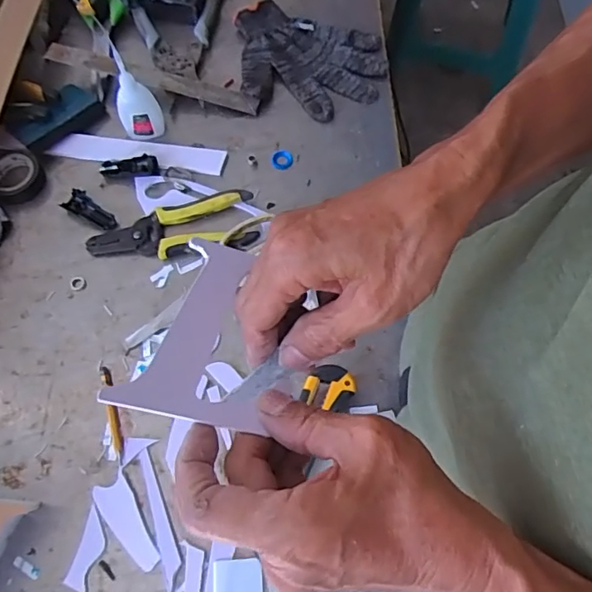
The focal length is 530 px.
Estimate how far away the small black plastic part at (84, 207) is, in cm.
57.2
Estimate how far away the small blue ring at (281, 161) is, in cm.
59.7
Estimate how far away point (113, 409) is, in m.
0.486
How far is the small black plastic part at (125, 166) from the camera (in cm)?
59.0
